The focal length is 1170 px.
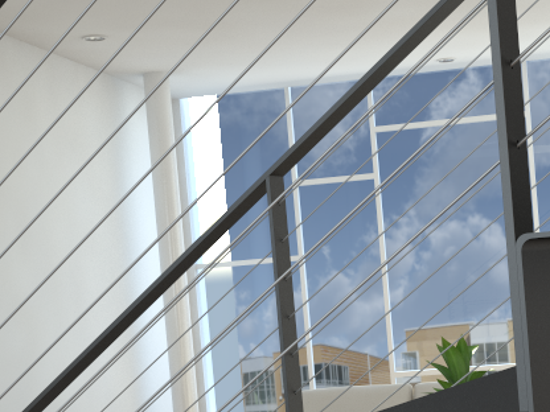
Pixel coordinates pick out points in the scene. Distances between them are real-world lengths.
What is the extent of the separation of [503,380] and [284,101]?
6.52 m

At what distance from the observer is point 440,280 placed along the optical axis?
24.8 feet

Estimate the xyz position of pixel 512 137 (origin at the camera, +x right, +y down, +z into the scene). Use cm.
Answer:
(19, -6, 94)

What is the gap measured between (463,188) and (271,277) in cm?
140

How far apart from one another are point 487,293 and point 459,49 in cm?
161

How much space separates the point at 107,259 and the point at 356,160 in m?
1.91

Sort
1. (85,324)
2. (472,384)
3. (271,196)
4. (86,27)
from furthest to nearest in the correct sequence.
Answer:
(85,324) > (86,27) > (271,196) > (472,384)

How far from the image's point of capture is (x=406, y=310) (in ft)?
24.9

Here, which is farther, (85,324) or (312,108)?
(312,108)

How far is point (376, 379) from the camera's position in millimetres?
7621

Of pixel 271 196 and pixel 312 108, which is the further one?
pixel 312 108

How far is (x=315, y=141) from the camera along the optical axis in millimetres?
2053

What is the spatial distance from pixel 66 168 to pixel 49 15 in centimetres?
106

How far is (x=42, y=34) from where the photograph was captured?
5.82m

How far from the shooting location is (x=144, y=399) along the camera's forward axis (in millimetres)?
6939

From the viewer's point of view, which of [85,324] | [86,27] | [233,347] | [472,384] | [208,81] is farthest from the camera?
[233,347]

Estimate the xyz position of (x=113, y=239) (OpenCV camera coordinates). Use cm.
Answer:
(-91, 20, 675)

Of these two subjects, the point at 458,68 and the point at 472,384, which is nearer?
the point at 472,384

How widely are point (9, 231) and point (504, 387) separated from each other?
4.50 m

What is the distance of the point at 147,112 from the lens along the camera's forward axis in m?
6.98

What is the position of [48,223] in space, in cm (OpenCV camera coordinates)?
(-112, 10, 597)

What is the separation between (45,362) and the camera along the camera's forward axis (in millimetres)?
5763

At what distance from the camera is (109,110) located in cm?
690
